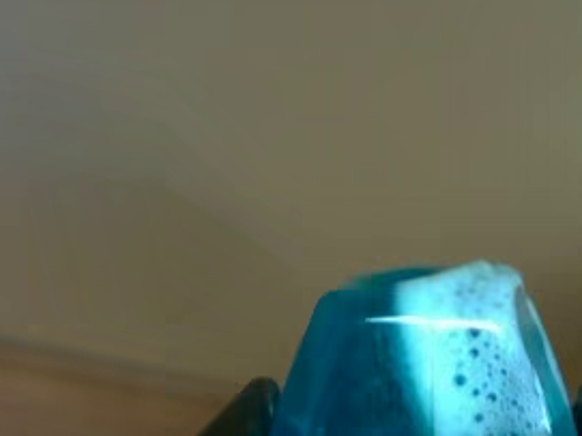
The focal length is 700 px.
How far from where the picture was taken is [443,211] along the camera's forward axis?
0.431 meters

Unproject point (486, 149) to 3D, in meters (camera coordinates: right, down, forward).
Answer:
(0.111, -0.039, 0.385)

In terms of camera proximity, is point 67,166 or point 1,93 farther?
point 67,166

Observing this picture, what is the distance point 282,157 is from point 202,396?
11.72 inches

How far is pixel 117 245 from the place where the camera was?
16.41 inches

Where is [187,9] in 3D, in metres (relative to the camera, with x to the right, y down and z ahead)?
(-0.040, -0.084, 0.289)

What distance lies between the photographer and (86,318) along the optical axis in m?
0.477

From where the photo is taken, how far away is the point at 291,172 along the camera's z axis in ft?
1.261

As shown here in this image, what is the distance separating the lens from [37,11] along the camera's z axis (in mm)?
284

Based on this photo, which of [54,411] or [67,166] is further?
[54,411]

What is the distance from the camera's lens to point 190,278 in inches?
17.96

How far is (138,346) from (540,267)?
290 mm

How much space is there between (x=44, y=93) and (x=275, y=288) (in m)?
0.213

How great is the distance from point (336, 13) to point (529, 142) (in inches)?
6.04

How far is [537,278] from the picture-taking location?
0.509 m

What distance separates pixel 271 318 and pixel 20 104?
25.1 cm

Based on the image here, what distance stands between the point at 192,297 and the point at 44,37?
221 millimetres

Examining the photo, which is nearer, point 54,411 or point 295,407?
point 295,407

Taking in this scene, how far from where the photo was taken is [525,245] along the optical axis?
1.554ft

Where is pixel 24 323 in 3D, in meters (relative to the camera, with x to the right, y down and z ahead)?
(-0.157, 0.062, 0.469)

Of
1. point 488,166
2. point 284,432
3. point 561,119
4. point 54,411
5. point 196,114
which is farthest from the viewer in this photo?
point 54,411

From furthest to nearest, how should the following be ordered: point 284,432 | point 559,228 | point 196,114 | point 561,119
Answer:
point 559,228 > point 561,119 > point 196,114 > point 284,432

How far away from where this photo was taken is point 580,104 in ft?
1.177
